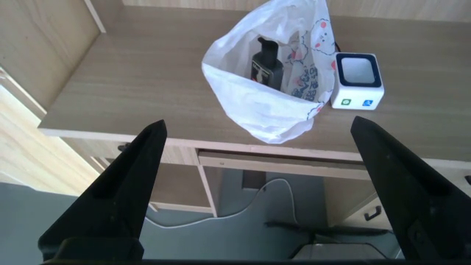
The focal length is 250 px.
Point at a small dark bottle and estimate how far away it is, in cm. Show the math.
Position in the image: (267, 65)
Opposite edges: (253, 60), (283, 66)
Apparent span = sqrt((283 - 253)^2 + (66 - 60)^2) = 31 px
True span: about 5.9 cm
Distance = focal length * true span / apparent span = 250 * 5.9 / 31 = 47.6 cm
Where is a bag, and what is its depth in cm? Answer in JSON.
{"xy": [274, 113], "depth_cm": 43.5}
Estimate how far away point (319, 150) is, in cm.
47.1
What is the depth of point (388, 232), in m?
1.083
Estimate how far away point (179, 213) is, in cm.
111.3
